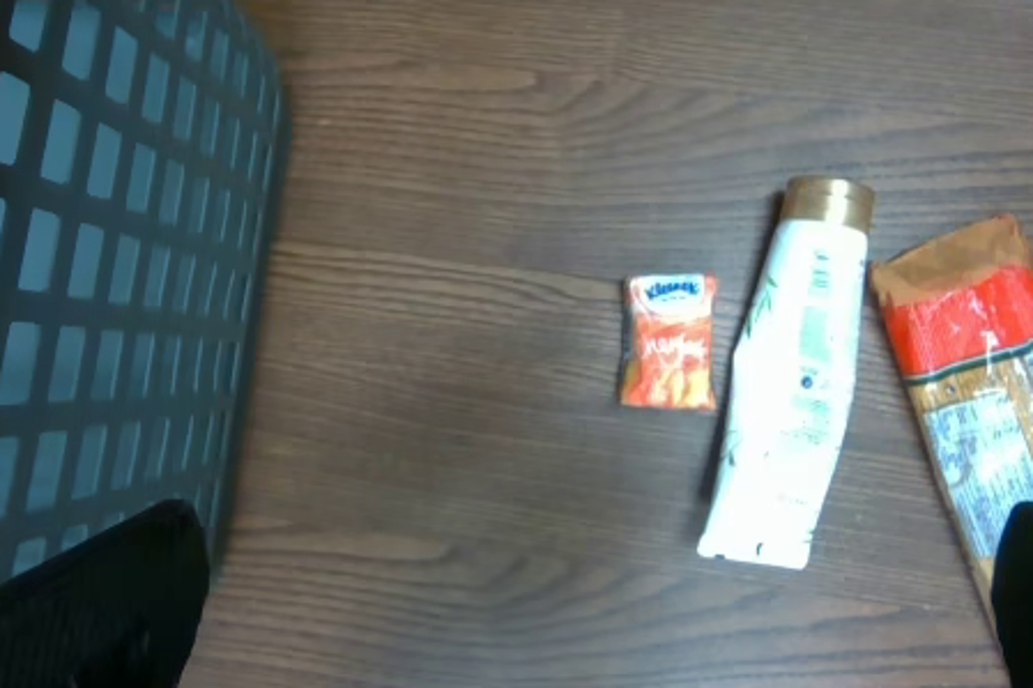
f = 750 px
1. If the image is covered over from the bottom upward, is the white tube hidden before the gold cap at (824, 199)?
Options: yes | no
yes
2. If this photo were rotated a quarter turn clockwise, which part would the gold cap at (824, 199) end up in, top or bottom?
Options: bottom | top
bottom
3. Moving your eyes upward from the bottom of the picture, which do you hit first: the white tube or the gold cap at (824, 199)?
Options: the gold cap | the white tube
the white tube
